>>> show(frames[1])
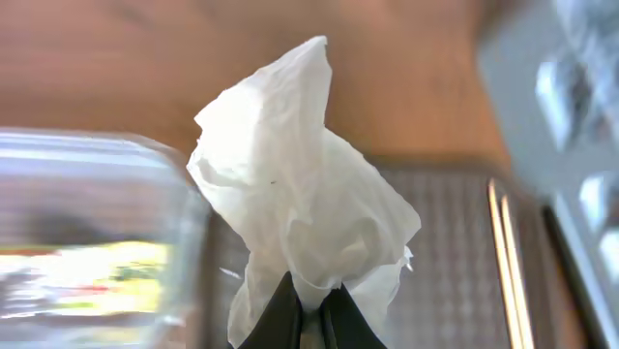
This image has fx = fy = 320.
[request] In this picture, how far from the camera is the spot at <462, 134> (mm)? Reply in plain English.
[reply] Approximately 307 millimetres.
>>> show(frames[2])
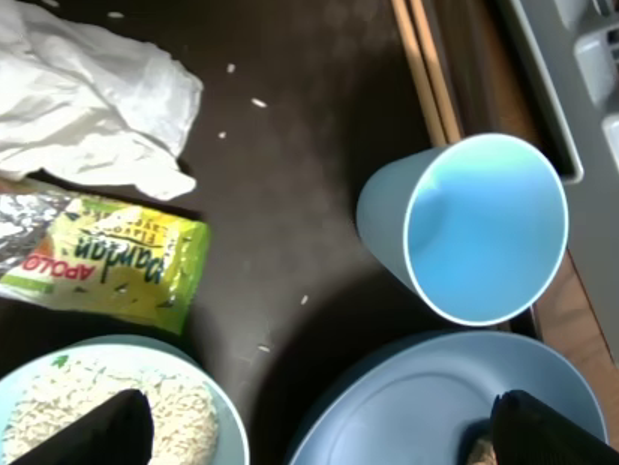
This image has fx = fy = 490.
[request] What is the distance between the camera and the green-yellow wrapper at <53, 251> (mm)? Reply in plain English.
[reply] 219 millimetres or so.
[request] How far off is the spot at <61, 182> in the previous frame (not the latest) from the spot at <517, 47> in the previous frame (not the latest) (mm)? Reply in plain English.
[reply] approx 414 millimetres
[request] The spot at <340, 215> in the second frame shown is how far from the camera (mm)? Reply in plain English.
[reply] Close to 263 millimetres.
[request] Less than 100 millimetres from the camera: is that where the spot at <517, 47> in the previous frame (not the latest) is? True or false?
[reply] False.
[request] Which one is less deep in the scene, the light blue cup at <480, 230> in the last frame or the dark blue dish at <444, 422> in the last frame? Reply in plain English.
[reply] Closer: the light blue cup
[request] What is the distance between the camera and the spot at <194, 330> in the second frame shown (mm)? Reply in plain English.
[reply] The depth is 253 millimetres.
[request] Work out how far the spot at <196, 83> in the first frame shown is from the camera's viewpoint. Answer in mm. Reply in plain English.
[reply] Its depth is about 302 millimetres.
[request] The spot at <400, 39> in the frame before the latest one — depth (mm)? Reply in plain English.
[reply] Around 324 millimetres.
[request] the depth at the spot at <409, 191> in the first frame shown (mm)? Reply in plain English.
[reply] Roughly 287 millimetres.
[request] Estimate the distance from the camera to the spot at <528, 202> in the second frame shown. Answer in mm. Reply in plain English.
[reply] It's about 210 millimetres away.
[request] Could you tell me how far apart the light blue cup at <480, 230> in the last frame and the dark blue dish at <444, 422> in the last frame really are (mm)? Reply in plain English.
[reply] Estimated: 129 millimetres.
